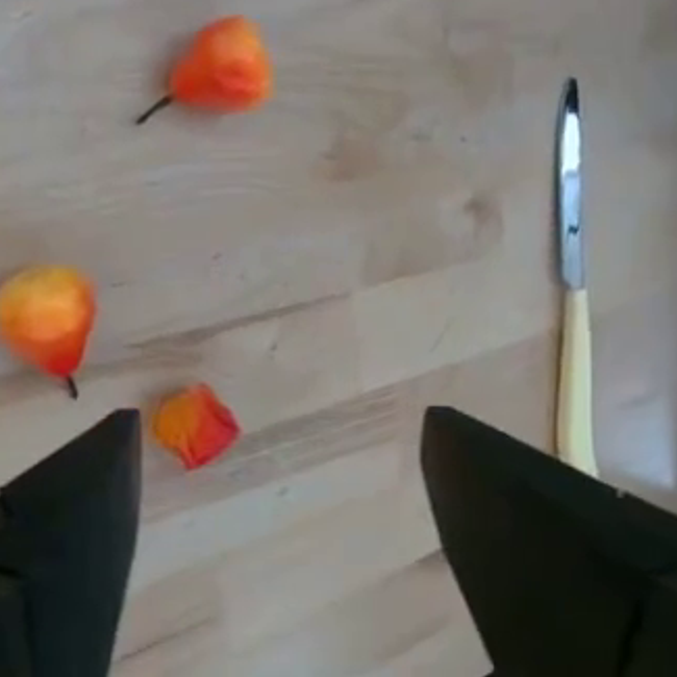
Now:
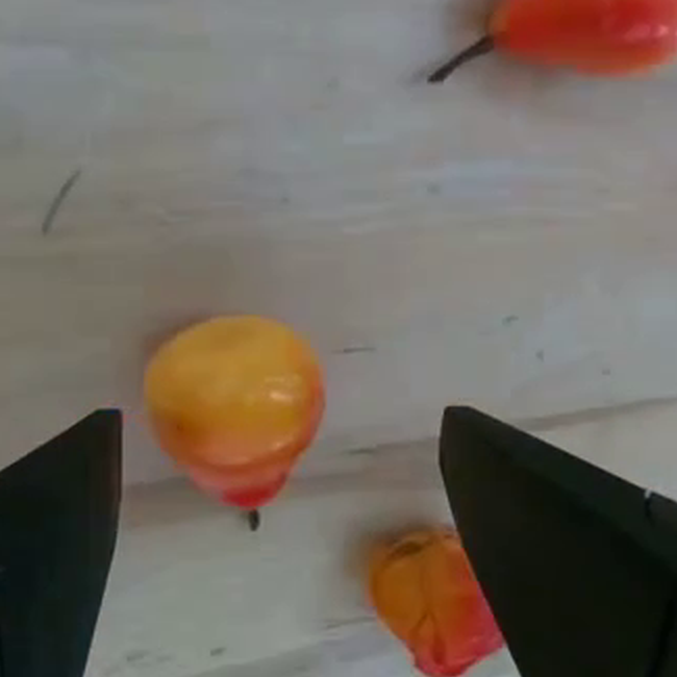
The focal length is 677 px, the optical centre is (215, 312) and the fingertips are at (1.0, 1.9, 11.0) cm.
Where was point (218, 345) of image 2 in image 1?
[30, 279]
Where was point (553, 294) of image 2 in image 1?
[241, 240]
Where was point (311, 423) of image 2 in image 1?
[88, 314]
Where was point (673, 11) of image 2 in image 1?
[254, 73]
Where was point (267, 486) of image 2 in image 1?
[70, 354]
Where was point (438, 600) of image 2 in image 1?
[194, 422]
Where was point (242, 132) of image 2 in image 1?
[33, 162]
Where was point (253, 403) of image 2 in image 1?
[50, 304]
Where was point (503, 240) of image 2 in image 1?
[203, 210]
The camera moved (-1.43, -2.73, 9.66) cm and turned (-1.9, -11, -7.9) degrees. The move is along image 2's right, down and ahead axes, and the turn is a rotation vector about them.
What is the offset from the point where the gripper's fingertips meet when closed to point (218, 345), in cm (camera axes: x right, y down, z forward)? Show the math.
Same point in image 1: (30, 279)
Lens distortion: small
Without the rotation = (30, 279) rotated by (1.9, 11, 7.9) degrees = (171, 242)
Parallax in y = 242 - 345 = -103 px
Pixels from centre = 242 - 312 = -70 px
Depth = (focal length · move down - pixels from centre · move ahead) / parallax = (677 · (-2.73) - (-70) · 9.66) / (-103) = (-1848.21 - (-676.2)) / (-103) = -1172.01 / (-103) = 11.4 cm
Right of the camera = (x - centre x) · depth / focal length = (218 - 215) · 11.4 / 677 = 0.1 cm
Down from the camera = (y - centre y) · depth / focal length = (345 - 312) · 11.4 / 677 = 0.6 cm
Offset = (right, down, depth) - fingertips = (0.1, 0.6, 11.4) - (1.0, 1.9, 11.0) = (-0.9, -1.3, 0.4) cm
If I closed now, would that point be between the fingertips? maybe
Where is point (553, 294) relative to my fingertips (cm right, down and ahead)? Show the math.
Same point in image 1: (241, 240)
Lens distortion: small
Without the rotation = (241, 240) rotated by (1.9, 11, 7.9) degrees = (385, 228)
Parallax in x = 385 - 553 = -168 px
Pixels from centre = 385 - 215 = 170 px
Depth = (focal length · move right - pixels from centre · move ahead) / parallax = (677 · (-1.43) - 170 · 9.66) / (-168) = (-968.11 - 1642.2) / (-168) = -2610.31 / (-168) = 15.5 cm
Right of the camera = (x - centre x) · depth / focal length = (553 - 215) · 15.5 / 677 = 7.7 cm
Down from the camera = (y - centre y) · depth / focal length = (294 - 312) · 15.5 / 677 = -0.4 cm
Offset = (right, down, depth) - fingertips = (7.7, -0.4, 15.5) - (1.0, 1.9, 11.0) = (6.7, -2.3, 4.5) cm
If I closed now, would that point be between the fingertips? no
